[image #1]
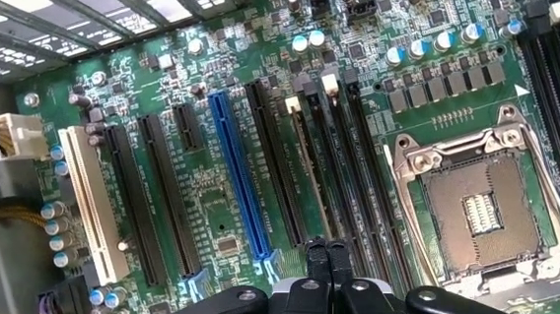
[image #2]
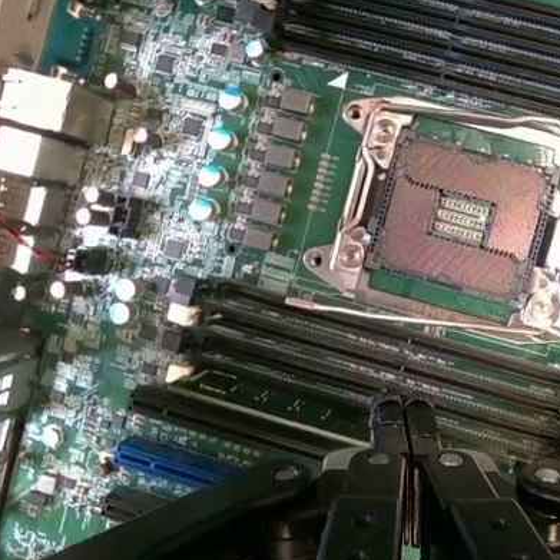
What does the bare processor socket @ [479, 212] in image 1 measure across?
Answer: 7.7 centimeters
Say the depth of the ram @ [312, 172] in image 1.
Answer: 20.6 centimeters
